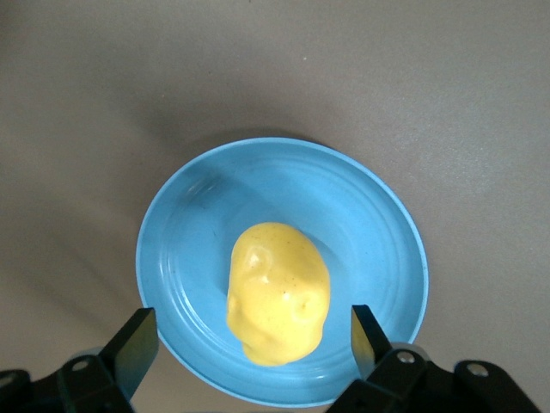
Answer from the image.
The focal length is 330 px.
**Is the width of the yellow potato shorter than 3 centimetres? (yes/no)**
No.

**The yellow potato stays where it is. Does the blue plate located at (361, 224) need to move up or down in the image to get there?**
Down.

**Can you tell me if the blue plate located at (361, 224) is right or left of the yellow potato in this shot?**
Right.

